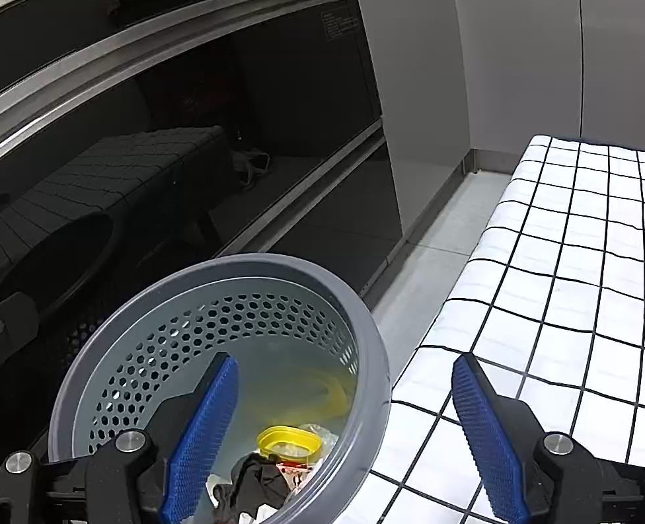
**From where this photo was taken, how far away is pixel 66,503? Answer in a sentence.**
The distance from the camera to pixel 66,503 is 2.3 in.

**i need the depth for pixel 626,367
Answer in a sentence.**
In this image, the depth of pixel 626,367 is roughly 7.8 in.

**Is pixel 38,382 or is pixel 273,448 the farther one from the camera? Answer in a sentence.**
Of the two, pixel 38,382 and pixel 273,448, the farther is pixel 273,448.

